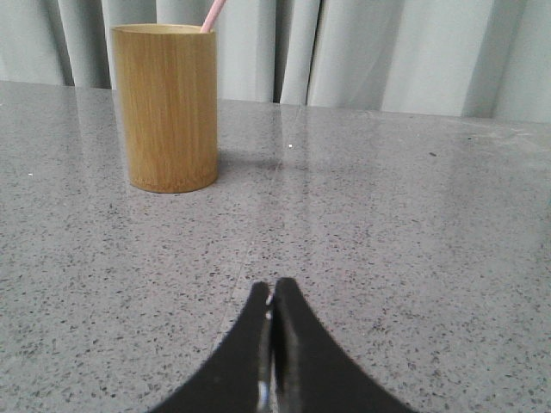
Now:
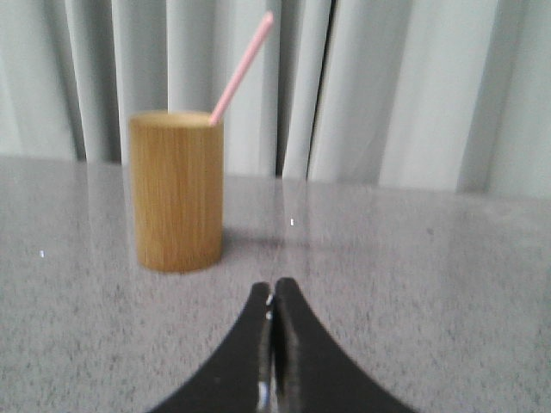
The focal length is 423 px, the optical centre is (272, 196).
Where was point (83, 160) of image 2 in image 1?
[71, 84]
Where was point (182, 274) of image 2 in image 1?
[176, 193]
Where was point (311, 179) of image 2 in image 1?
[310, 104]
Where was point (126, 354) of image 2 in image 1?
[120, 266]
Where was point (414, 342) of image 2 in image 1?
[413, 256]
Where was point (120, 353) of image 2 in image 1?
[115, 265]
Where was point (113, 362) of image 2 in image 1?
[107, 274]
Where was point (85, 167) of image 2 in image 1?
[73, 91]
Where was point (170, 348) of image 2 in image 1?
[166, 260]
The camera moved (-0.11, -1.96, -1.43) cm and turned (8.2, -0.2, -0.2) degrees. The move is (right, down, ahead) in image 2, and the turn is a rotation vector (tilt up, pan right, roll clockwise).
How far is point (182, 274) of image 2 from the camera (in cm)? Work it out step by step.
In image 1: (176, 193)
Lens distortion: small
With the camera's turn undone = (176, 193) rotated by (-8.2, 0.2, 0.2) degrees = (177, 254)
Shift in y = 254 - 274 = -20 px
Pixels from centre = 254 - 196 = 58 px
Depth = (focal length * move down - pixels from centre * move ahead) / shift = (423 * (-1.96) - 58 * (-1.43)) / (-20) = (-829.08 - (-82.94)) / (-20) = -746.14 / (-20) = 37.3 cm
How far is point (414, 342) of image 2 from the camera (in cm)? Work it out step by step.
In image 1: (413, 256)
Lens distortion: small
With the camera's turn undone = (413, 256) rotated by (-8.2, 0.2, 0.2) degrees = (419, 320)
Shift in y = 320 - 342 = -22 px
Pixels from centre = 320 - 196 = 124 px
Depth = (focal length * move down - pixels from centre * move ahead) / shift = (423 * (-1.96) - 124 * (-1.43)) / (-22) = (-829.08 - (-177.32)) / (-22) = -651.76 / (-22) = 29.6 cm
